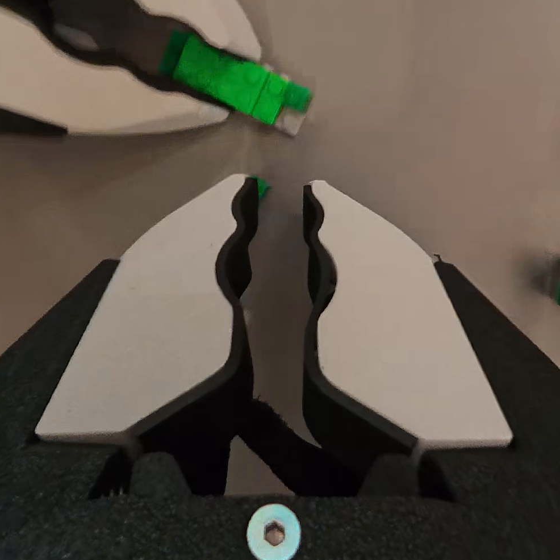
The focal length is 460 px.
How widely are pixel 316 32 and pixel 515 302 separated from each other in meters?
0.119

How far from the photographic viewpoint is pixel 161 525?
0.178 feet

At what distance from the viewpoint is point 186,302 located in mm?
85

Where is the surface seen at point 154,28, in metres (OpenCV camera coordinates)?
(-0.049, -0.100, 0.167)

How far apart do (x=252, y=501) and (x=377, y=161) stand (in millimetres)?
131

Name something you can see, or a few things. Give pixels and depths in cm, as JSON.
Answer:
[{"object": "assembly", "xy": [241, 86], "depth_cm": 15.1}]

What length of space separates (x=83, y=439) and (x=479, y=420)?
0.055 meters

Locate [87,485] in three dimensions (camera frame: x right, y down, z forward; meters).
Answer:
(-0.024, 0.025, 0.061)

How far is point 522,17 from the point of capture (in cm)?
14.1

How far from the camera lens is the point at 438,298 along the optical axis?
0.087 m

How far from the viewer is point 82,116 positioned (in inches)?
5.29

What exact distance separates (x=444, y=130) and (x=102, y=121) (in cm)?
11.5

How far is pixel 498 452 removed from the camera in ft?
0.215

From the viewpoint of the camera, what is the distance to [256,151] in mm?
169

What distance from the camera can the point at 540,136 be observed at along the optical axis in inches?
5.84
